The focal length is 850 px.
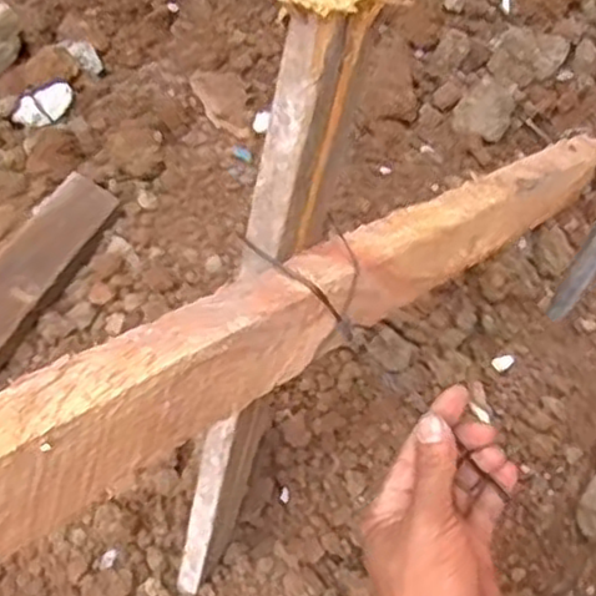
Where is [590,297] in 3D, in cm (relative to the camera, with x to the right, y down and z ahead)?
(25.4, 0.0, 73.0)

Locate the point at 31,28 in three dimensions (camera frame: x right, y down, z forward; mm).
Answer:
(-255, -257, 855)

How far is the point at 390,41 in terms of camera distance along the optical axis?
862 millimetres

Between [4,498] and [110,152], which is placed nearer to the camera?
[4,498]

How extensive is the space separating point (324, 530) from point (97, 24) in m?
0.561

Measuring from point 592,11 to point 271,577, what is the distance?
2.057ft

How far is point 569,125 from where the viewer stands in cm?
85.4

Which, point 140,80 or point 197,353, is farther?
point 140,80

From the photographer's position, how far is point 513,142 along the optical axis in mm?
842

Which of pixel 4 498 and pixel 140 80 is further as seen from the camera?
pixel 140 80

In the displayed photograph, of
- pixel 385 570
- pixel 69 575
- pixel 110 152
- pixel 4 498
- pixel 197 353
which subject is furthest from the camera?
pixel 110 152

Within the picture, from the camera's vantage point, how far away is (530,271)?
731 millimetres

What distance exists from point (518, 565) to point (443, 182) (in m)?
0.361

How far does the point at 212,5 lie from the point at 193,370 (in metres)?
0.645

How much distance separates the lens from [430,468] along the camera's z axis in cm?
43.9

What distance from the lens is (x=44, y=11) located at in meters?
0.896

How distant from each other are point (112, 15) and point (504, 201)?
1.604 ft

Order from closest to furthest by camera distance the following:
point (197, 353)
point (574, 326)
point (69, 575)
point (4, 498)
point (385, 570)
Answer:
1. point (4, 498)
2. point (197, 353)
3. point (385, 570)
4. point (69, 575)
5. point (574, 326)

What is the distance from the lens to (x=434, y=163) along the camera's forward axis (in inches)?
32.40

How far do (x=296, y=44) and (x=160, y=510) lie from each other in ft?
1.395

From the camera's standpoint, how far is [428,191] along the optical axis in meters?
0.807

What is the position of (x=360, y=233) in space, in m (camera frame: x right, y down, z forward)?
(0.036, -0.036, 0.488)

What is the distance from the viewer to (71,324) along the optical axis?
2.433 feet
